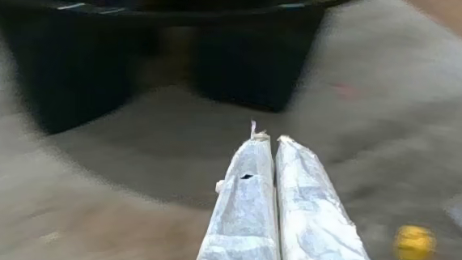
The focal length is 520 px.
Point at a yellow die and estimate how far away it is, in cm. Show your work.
Pixel: (413, 240)
Endpoints: (395, 242), (434, 248)
Apparent span = √((434 - 395)² + (248 - 242)²) = 39 px
Physical span ≈ 6.7 cm
Distance from the camera = focal length · physical span / apparent span = 520 · 6.7 / 39 = 89.3 cm
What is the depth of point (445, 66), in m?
1.395
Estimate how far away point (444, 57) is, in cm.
142.8
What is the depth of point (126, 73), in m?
1.110
